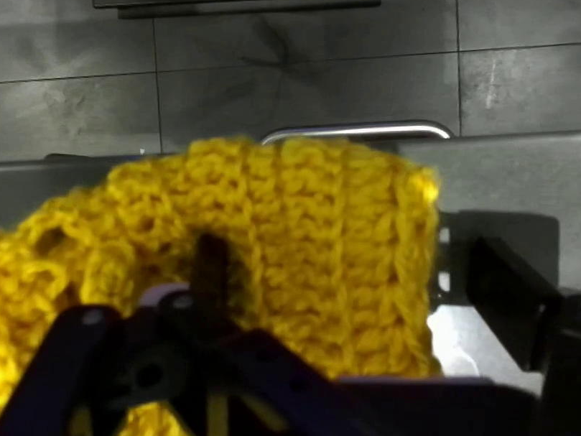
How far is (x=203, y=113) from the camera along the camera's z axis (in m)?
1.045

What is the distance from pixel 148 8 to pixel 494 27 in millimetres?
673

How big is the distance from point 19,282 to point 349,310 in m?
0.087

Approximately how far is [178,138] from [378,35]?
0.444 m

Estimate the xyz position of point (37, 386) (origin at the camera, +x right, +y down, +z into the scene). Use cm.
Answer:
(-4.3, 2.9, 8.8)

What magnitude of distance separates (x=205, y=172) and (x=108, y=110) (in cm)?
98.2

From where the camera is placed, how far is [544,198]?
168 millimetres

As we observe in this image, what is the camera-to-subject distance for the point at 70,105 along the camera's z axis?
1.042 m

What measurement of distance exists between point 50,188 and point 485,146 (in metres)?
0.138

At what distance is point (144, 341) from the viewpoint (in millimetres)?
111

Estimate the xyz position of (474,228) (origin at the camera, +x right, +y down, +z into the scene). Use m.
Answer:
(0.057, 0.003, 0.169)

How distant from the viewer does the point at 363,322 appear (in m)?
0.142

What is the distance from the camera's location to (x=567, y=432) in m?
0.077

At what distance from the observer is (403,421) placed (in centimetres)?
8.8

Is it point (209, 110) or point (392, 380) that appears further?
point (209, 110)

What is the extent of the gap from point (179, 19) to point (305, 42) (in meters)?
0.255

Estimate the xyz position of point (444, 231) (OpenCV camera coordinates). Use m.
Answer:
(0.048, 0.004, 0.169)

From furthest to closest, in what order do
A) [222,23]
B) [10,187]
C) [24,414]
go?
[222,23] > [10,187] > [24,414]

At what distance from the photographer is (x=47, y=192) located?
0.545ft

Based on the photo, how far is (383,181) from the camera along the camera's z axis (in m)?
0.145

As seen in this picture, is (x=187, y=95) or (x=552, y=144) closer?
(x=552, y=144)

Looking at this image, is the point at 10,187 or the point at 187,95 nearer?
the point at 10,187

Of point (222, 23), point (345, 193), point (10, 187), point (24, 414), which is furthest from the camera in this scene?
point (222, 23)
